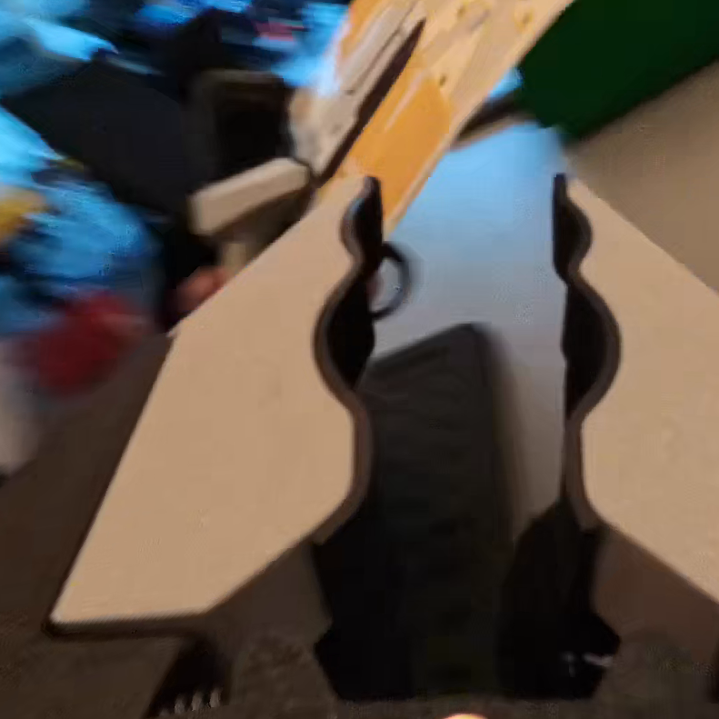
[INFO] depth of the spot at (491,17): 166 millimetres.
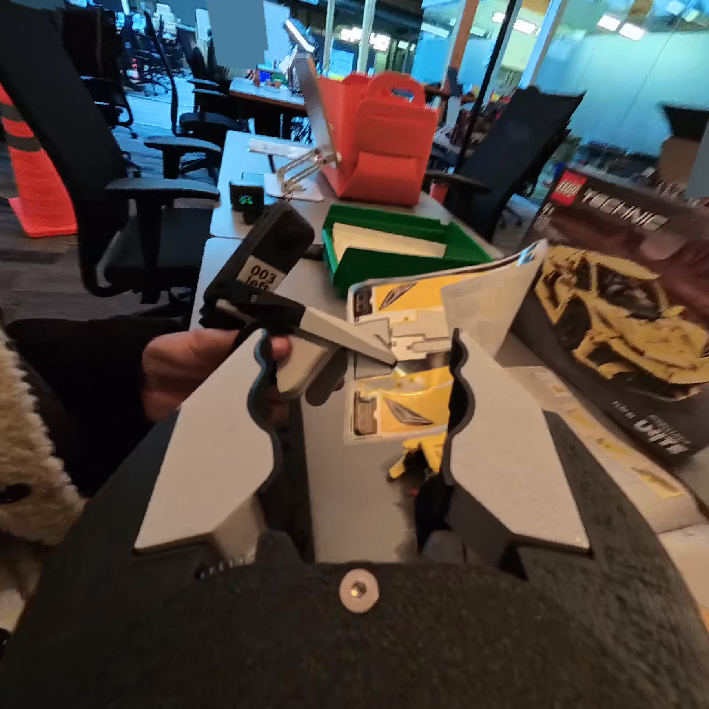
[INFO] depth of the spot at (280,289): 589 millimetres.
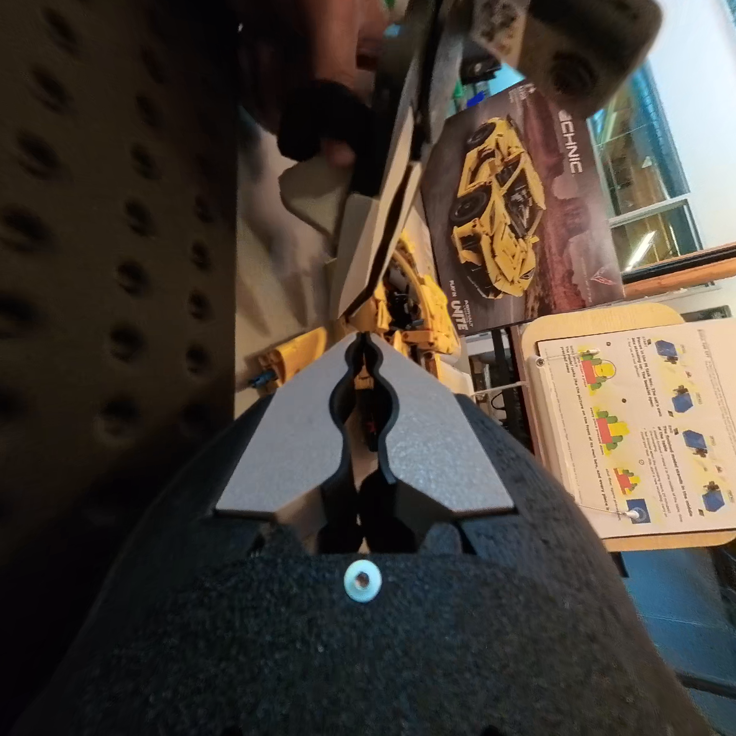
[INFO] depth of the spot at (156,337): 101 millimetres.
